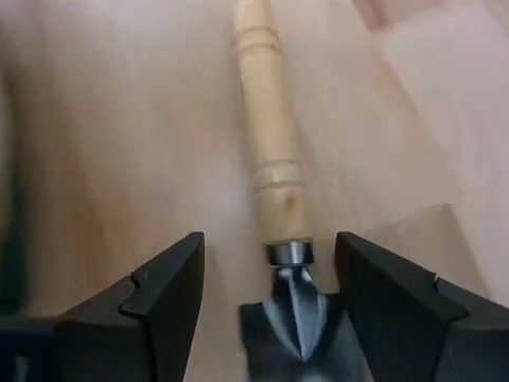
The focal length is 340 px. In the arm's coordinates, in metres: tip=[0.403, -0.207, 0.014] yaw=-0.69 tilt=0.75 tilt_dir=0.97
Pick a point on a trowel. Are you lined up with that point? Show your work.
Trowel: pixel (270, 159)
Spot straight below the gripper: (270, 253)
Gap right in the image ~ 0.001 m
Gap up in the image ~ 0.027 m
Image right, in the arm's axes = (cos(yaw), sin(yaw)) = (cos(-0.69), sin(-0.69)) = (0.771, -0.637)
Image up, in the arm's axes = (-sin(yaw), cos(yaw)) = (0.637, 0.771)
Move = gap right * image right + gap up * image up = 0.001 * (0.771, -0.637) + 0.027 * (0.637, 0.771) = (0.018, 0.020) m
Goal = tip + move = (0.403, -0.207) + (0.018, 0.020) = (0.421, -0.187) m
Distance to move = sqrt(0.018**2 + 0.020**2) = 0.027 m
Lined up (within 0.02 m)? 0.027 >= 0.02, so no
